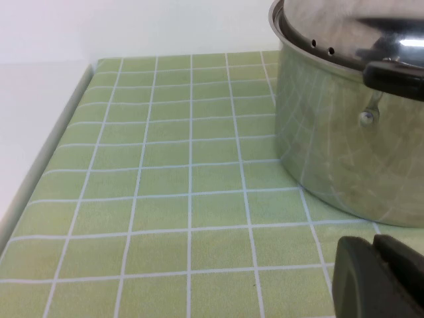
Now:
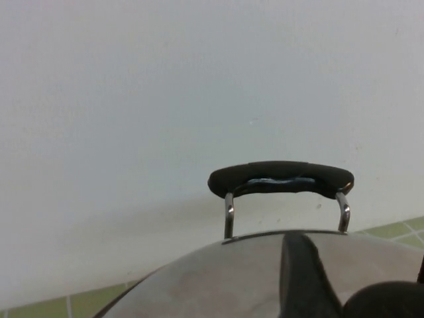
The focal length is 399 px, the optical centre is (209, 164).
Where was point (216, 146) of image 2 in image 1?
out of view
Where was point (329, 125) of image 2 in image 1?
out of view
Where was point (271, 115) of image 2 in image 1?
out of view
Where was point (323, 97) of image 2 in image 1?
out of view
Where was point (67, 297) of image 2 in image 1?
[249, 53]
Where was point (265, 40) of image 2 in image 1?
out of view
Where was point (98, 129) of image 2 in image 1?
out of view
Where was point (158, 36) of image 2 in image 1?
out of view
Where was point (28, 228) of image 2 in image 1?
out of view
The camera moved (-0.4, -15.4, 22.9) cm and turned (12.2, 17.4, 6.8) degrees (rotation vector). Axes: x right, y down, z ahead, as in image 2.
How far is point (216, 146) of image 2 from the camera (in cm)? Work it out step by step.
In image 1: out of view, so can't triangulate
Estimated depth ≈ 33.2 cm
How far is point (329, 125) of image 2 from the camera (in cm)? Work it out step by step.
In image 1: out of view, so can't triangulate
Estimated depth ≈ 36.0 cm
